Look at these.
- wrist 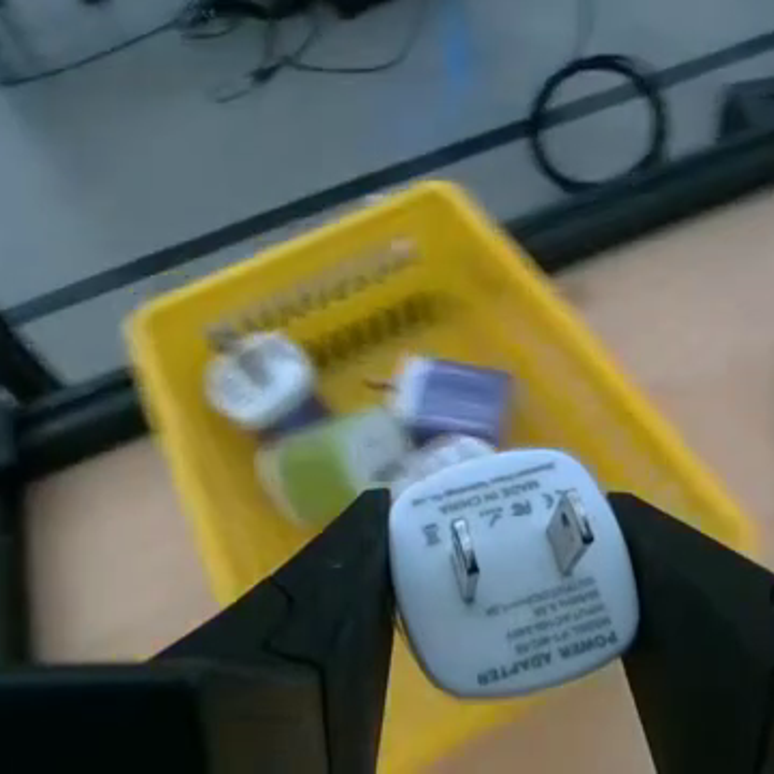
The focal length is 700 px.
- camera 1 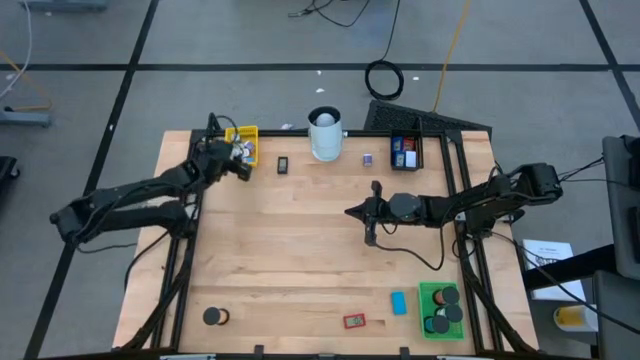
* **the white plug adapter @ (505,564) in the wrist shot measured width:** 2.9 centimetres
